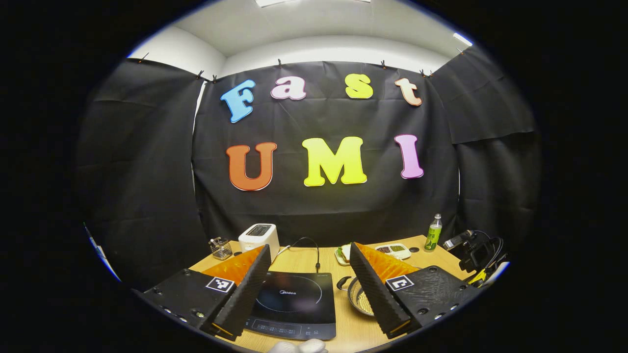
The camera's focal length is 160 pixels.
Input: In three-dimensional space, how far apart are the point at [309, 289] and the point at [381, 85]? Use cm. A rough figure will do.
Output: 131 cm
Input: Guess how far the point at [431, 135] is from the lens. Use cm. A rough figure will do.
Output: 77 cm
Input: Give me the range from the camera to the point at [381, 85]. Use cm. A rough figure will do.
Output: 83 cm
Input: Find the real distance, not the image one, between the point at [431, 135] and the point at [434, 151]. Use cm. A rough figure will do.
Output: 13 cm
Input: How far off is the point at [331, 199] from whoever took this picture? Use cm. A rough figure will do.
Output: 83 cm
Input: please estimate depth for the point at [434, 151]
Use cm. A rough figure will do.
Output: 76 cm
